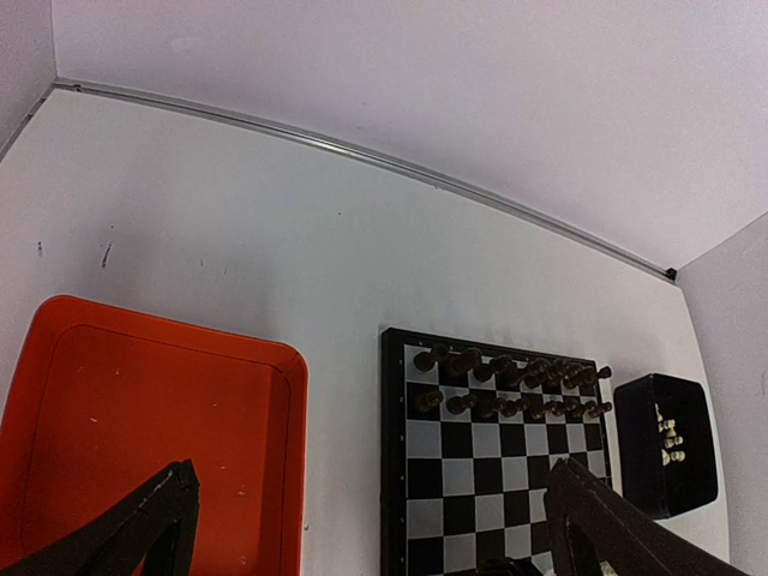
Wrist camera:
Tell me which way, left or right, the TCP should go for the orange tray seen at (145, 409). left
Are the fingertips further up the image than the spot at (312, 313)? no
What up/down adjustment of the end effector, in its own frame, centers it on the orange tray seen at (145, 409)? 10.0 centimeters down
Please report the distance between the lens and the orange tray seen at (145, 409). 24.5 centimeters
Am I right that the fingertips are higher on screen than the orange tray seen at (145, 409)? no
